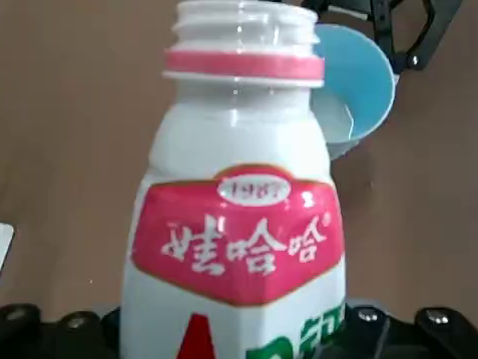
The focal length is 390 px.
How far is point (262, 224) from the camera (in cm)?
7.6
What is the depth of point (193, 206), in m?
0.076
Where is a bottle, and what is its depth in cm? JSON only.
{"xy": [239, 234], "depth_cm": 7.5}
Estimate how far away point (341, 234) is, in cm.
9.2
